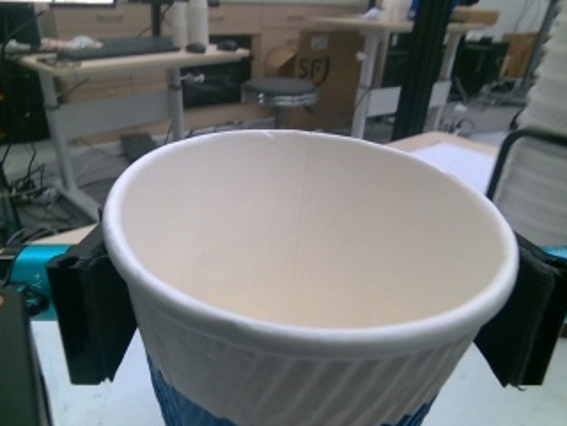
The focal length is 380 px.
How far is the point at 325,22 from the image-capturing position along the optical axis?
7.338ft

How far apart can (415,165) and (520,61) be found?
4.522 metres

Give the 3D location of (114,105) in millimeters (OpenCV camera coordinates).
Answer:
(-769, -487, 1684)

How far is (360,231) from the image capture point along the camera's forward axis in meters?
0.098

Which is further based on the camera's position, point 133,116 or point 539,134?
point 133,116

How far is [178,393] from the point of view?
0.218ft

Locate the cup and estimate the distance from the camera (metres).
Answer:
(307,267), 0.107 metres

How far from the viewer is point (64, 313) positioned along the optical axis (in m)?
0.069

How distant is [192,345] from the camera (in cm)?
5.5

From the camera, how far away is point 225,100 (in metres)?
2.702

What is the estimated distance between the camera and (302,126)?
2650 millimetres

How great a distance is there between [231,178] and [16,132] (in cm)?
270.0

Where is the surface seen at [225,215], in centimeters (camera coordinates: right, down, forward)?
(-1.5, 0.1, 9.9)

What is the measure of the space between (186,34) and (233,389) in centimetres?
168.9

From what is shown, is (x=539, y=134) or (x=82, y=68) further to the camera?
(x=82, y=68)

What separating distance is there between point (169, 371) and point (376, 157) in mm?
67

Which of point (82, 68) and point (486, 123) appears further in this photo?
point (486, 123)

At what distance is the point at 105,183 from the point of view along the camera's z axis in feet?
6.002
